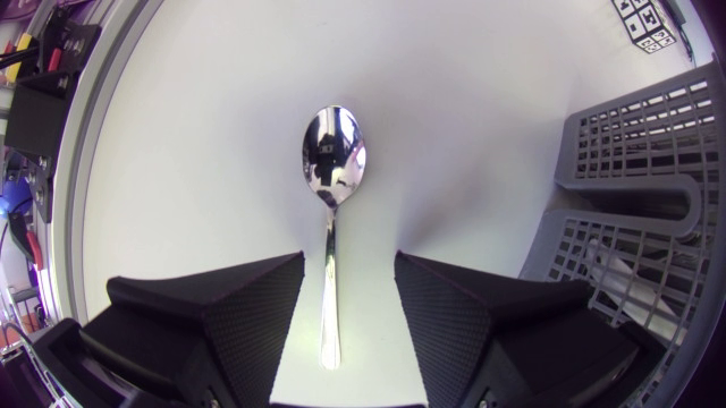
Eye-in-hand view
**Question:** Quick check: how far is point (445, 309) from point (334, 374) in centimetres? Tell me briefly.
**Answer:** roughly 10.0 cm

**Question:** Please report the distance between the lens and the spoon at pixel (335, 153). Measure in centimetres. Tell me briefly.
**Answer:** About 12.1 cm.

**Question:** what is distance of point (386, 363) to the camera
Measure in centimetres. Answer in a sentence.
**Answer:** I'd estimate 12.2 cm.

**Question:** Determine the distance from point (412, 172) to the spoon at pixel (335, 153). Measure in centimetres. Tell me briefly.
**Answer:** ~3.7 cm

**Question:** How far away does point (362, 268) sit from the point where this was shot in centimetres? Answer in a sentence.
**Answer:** It's 12.1 cm away.

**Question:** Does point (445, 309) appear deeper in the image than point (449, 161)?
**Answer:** No

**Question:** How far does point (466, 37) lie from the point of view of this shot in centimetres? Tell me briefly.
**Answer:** Looks like 11.6 cm.

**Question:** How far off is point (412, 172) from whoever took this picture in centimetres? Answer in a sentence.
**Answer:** The depth is 11.9 cm.

